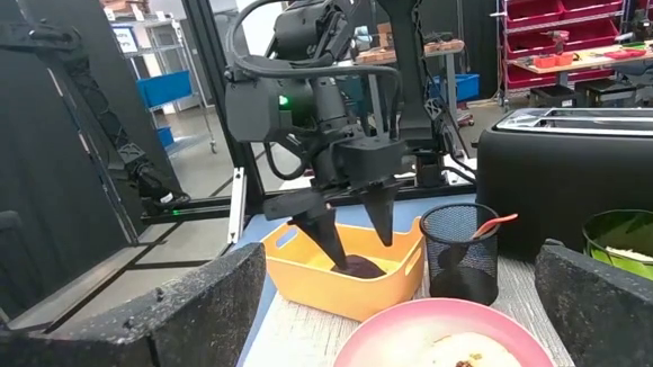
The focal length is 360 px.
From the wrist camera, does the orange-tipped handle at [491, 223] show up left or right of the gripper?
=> right
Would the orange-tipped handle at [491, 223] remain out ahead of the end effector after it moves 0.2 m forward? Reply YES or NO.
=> YES.
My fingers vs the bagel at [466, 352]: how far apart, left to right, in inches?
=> right: 3.4
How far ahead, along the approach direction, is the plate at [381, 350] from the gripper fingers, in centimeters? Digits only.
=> 19.1
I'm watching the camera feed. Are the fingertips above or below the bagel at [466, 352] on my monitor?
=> Above.
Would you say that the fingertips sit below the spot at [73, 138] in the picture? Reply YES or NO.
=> YES.
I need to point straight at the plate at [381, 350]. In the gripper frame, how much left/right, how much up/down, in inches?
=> right: 0.3 and down: 8.8
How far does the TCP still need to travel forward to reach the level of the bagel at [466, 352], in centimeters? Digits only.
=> 16.3
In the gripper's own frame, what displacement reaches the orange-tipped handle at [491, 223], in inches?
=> right: 4.9, down: 4.2 and forward: 9.7
